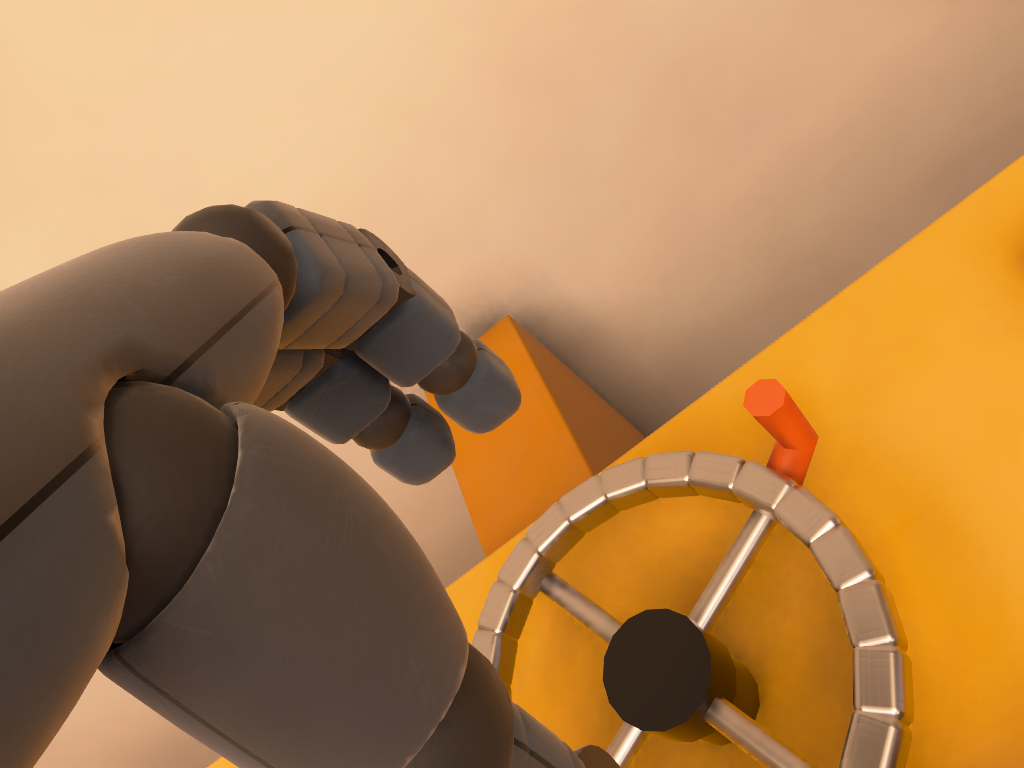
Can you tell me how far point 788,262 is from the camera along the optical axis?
56.7 centimetres

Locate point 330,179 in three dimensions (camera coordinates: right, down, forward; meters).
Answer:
(-0.092, -0.104, 0.420)

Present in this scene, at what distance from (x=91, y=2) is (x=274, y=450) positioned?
34.3 cm

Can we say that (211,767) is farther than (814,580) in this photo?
Yes

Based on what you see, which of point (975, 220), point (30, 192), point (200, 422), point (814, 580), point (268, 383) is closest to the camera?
point (200, 422)

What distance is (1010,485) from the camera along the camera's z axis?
24.4cm

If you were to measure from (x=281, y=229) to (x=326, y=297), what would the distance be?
0.038 ft

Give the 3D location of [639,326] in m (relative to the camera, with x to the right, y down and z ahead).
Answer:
(0.086, -0.039, 0.562)

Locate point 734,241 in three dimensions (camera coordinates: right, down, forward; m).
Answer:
(0.145, -0.093, 0.538)

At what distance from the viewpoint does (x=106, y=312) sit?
0.248 ft

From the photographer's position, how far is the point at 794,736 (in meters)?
0.246

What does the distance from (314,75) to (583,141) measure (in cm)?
14.8

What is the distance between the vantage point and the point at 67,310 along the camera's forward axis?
73 millimetres

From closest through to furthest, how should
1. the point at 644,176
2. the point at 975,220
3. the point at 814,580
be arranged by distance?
the point at 814,580, the point at 975,220, the point at 644,176

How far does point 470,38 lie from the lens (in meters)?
0.396

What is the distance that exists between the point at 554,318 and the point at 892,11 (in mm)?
258

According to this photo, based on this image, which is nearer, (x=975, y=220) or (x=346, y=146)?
(x=975, y=220)

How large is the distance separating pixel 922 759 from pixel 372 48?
0.350 metres

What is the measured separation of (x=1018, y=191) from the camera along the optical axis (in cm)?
28.5

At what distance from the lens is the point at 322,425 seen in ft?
0.541

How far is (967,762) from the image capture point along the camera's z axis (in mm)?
219

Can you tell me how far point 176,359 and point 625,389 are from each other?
0.533m

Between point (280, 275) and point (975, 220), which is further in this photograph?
point (975, 220)
